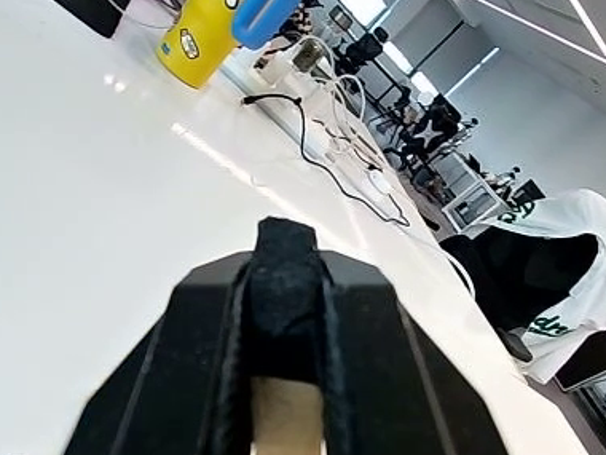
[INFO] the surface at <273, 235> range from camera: 3.7 inches
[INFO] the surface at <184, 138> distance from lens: 18.2 inches
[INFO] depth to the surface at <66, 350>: 8.2 inches
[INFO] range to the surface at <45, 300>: 8.6 inches
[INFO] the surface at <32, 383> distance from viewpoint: 7.3 inches
